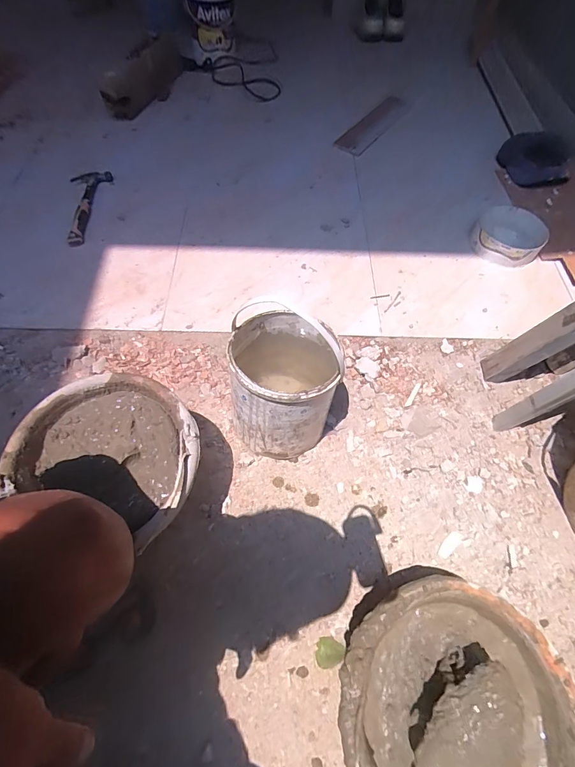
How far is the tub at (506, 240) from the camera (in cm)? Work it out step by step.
Opposite edges: (471, 235), (549, 235)
Actual span ≈ 21.1 cm
Span in the image = 549 - 471 = 78 px
Focal length ≈ 370 px
Distance from the camera = focal length * actual span / span in the image = 370 * 21.1 / 78 = 100.1 cm
